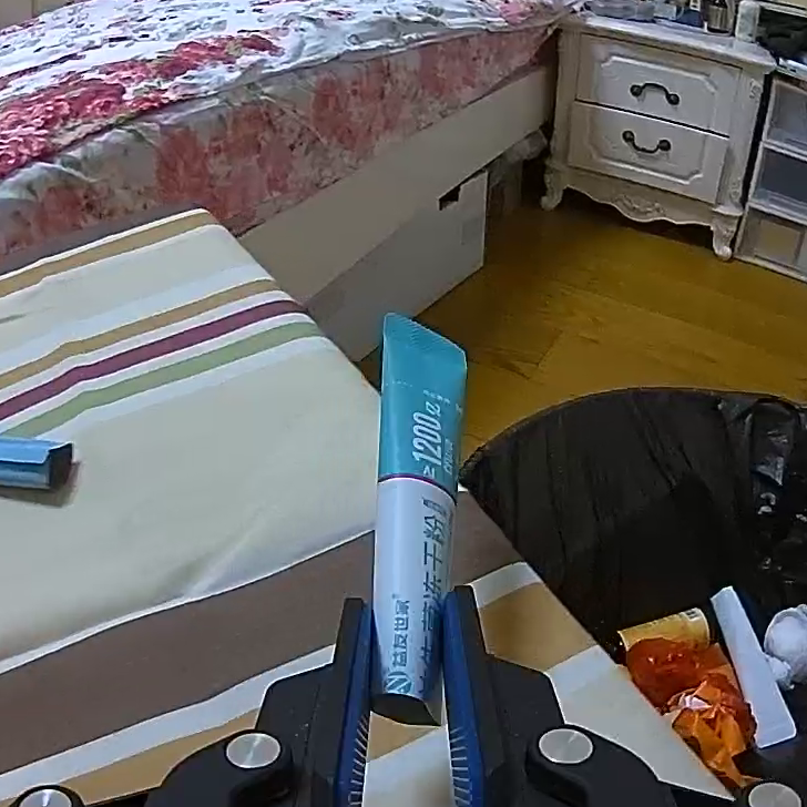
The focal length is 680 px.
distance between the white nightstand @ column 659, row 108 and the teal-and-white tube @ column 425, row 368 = 162.6 cm
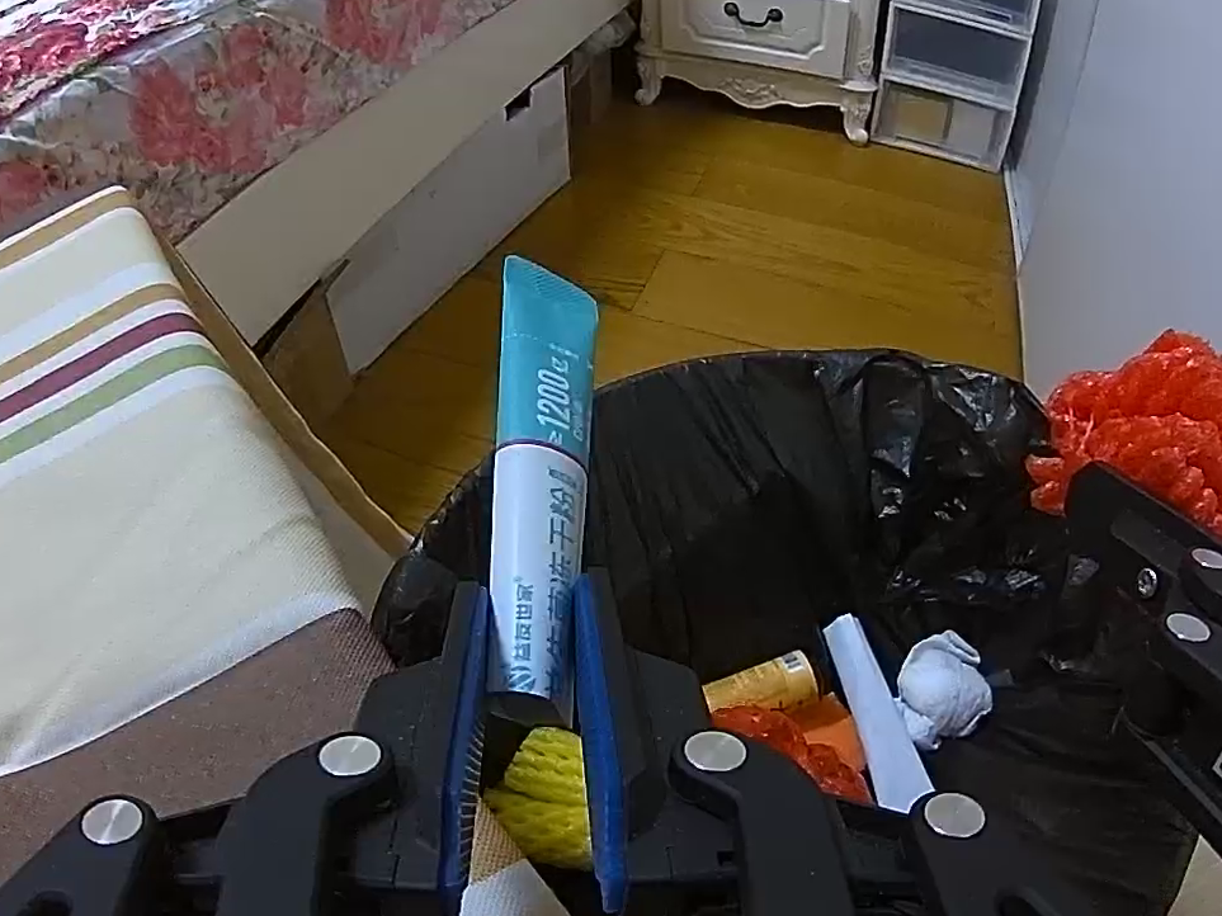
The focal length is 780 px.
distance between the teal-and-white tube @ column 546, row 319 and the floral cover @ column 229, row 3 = 67.6 cm
